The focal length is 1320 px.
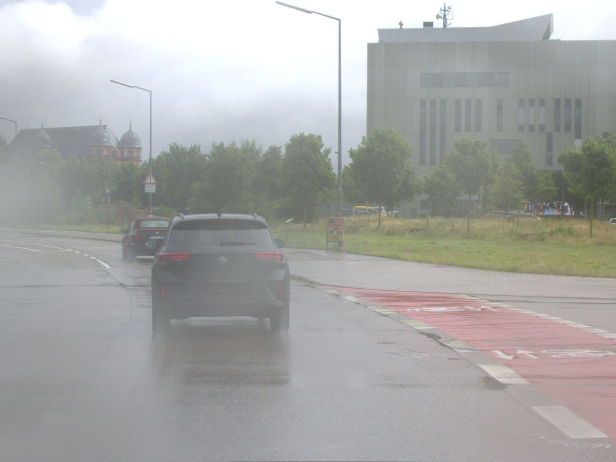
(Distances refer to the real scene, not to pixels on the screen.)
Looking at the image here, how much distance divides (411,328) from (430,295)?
710 cm

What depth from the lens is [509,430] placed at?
923cm

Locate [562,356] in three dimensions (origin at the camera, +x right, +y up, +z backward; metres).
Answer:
(2.70, -1.32, -14.02)

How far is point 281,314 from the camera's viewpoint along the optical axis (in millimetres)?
16049

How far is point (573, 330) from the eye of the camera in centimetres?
1703

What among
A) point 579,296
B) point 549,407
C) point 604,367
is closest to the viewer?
point 549,407

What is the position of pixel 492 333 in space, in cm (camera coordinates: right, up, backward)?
(235, -129, -1673)

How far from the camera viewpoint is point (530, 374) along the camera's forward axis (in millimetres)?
12470

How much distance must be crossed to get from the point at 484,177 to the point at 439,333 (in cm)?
5422

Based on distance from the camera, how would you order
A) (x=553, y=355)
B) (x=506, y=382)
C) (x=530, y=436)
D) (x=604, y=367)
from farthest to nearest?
(x=553, y=355) → (x=604, y=367) → (x=506, y=382) → (x=530, y=436)

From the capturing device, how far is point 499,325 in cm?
1791

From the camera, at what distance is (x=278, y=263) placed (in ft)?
52.7

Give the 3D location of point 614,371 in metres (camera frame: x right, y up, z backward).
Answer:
(2.94, -1.34, -12.63)

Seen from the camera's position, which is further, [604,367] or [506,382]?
[604,367]

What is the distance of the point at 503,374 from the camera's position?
41.1 feet

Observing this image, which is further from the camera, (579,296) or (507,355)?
(579,296)

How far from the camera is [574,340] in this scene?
16.0 meters

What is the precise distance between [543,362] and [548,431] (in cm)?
465

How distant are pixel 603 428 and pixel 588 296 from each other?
576 inches

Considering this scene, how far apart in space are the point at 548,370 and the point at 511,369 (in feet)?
1.30

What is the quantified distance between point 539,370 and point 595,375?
0.55m

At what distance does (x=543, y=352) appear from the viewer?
1445 cm

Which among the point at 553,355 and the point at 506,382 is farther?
the point at 553,355
